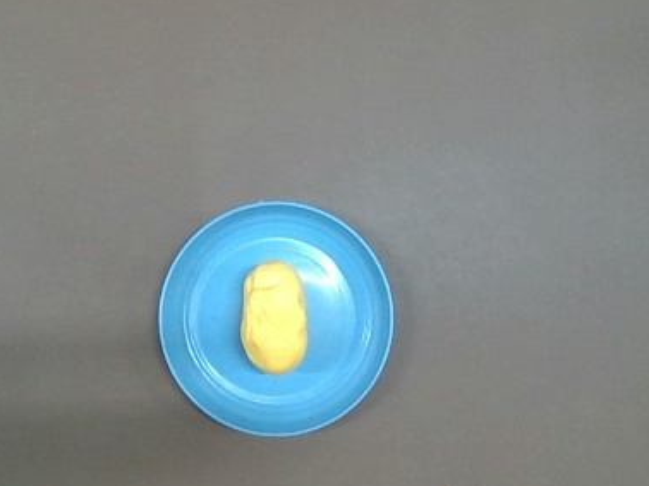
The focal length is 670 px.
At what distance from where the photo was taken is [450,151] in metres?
0.590

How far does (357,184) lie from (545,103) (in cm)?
18.0

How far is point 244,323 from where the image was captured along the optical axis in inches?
20.92

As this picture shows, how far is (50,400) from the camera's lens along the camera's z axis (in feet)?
1.859

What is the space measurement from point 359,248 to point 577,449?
260mm

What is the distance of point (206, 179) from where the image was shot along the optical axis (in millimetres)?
582

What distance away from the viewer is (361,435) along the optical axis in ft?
1.885

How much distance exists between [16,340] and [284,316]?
246mm

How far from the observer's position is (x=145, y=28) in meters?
0.587

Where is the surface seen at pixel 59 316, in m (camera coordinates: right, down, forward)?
(-0.233, 0.065, 0.571)

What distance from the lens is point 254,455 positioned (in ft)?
1.871

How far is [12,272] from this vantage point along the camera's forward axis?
1.875 feet

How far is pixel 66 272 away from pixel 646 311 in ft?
1.674

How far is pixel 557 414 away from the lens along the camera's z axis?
22.89 inches

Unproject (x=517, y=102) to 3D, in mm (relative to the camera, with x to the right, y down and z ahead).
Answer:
(169, -123, 595)

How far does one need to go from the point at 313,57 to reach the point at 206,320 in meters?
0.248

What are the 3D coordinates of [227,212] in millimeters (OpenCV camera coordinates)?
(-85, -27, 581)

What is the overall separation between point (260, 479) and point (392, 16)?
42.3 cm
